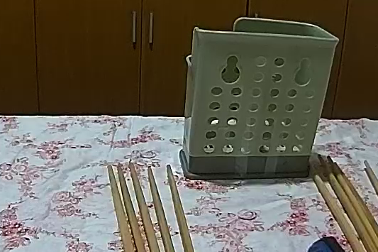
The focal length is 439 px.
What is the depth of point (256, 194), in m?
0.389
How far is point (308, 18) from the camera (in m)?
1.524
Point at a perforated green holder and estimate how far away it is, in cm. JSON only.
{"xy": [257, 104], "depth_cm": 38.6}
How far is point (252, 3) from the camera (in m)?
1.504
